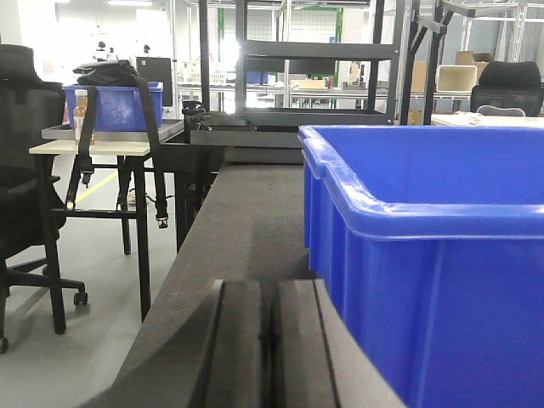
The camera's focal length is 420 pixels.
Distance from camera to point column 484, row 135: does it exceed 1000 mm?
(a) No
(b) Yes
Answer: a
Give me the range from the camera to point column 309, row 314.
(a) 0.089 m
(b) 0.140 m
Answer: a
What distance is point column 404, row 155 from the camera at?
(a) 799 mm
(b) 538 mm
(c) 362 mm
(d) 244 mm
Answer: b
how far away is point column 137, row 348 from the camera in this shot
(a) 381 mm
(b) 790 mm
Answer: a
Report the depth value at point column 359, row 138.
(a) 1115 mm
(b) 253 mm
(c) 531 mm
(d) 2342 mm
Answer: c
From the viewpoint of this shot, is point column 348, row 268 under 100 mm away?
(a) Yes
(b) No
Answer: b
